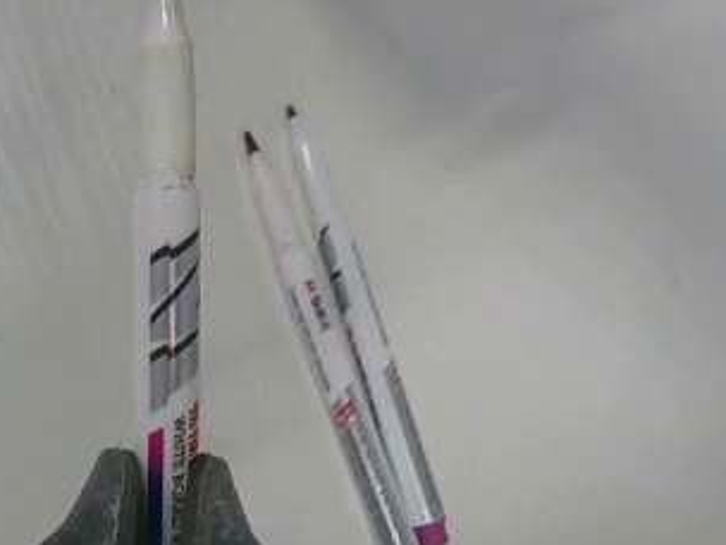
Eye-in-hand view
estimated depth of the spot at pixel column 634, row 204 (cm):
33.0
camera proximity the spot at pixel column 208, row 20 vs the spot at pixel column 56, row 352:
spot at pixel column 56, row 352
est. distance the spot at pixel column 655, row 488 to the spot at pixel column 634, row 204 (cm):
9.3
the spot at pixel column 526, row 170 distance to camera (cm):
31.3
